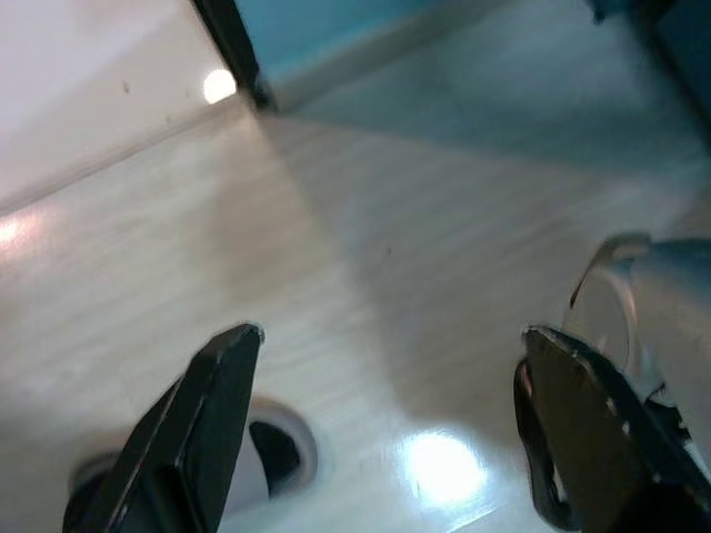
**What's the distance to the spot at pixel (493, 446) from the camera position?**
50.9cm

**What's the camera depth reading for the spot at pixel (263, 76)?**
50.6cm

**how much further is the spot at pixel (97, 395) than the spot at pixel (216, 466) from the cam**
45.2cm

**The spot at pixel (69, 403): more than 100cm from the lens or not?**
No

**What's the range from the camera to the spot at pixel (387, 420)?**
51.6cm

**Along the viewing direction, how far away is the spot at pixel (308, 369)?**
52.3cm

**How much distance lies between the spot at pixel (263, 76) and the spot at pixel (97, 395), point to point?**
41.8cm

